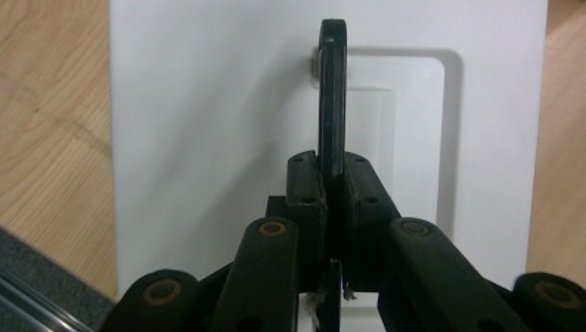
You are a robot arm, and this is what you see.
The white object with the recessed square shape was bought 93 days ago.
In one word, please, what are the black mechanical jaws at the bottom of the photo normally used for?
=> Gripping
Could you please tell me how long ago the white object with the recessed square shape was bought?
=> It was bought 93 days ago.
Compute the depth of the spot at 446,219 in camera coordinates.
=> 7.4 in
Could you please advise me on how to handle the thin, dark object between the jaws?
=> Keep it steady and lower it gently so that it doesn't slip or get knocked.
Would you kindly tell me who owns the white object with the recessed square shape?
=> Sorry, the photo can't show that.
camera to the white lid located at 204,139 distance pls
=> 7.2 in
